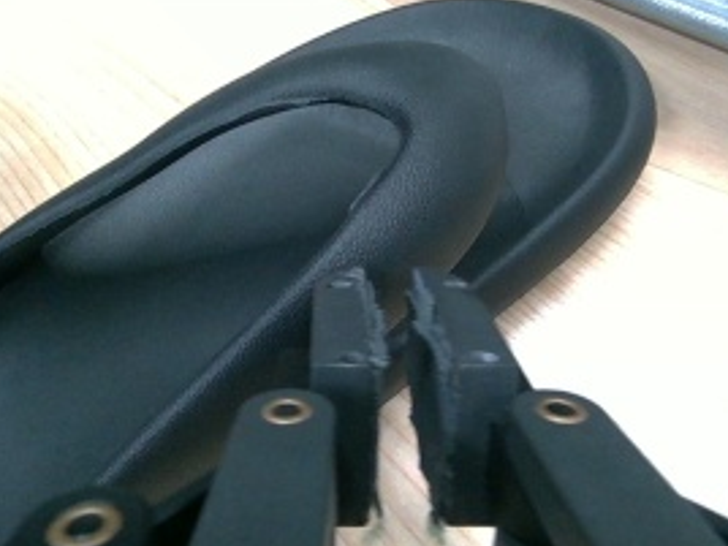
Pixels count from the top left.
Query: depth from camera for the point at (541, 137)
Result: It's roughly 16.3cm from the lens.
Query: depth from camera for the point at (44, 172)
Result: It's roughly 21.9cm from the lens.
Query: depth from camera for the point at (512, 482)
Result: It's roughly 7.3cm from the lens.
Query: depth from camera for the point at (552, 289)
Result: It's roughly 16.0cm from the lens.
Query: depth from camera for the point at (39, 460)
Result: It's roughly 12.3cm from the lens.
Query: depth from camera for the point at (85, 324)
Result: It's roughly 14.6cm from the lens.
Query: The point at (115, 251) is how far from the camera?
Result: I'd say 15.0cm.
